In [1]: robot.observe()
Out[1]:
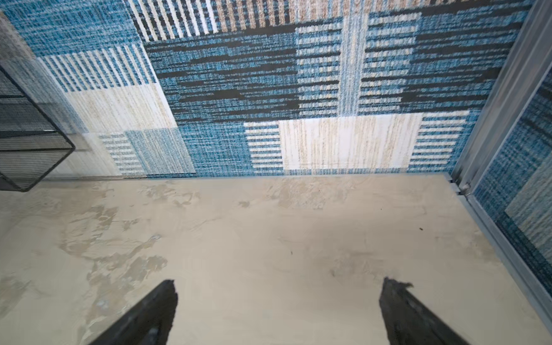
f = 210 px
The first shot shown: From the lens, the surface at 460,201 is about 14 inches away.
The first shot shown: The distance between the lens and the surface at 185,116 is 17 inches.
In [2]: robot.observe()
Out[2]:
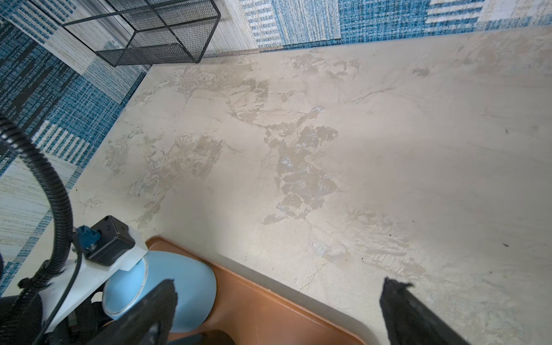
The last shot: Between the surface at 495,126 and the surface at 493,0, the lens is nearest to the surface at 495,126.
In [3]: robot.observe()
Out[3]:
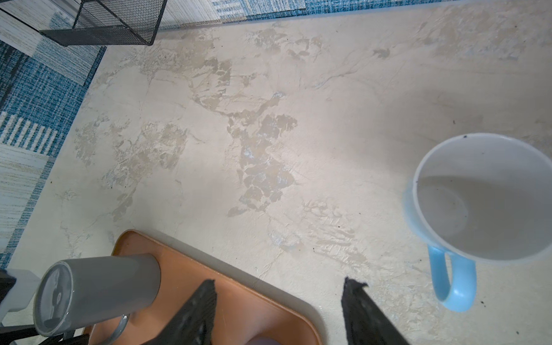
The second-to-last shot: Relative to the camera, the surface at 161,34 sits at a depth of 22 inches.
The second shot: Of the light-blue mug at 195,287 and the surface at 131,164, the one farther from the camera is the surface at 131,164.
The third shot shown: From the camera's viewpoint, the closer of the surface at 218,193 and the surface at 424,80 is the surface at 424,80.
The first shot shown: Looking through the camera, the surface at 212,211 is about 16 inches away.
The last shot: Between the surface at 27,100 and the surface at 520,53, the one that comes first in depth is the surface at 520,53.
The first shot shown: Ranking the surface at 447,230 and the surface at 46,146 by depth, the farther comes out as the surface at 46,146.
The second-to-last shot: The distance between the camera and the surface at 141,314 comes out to 3 inches.
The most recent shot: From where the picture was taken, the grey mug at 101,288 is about 11 inches away.
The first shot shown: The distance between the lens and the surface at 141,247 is 14 inches.
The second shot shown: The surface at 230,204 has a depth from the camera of 14 inches.
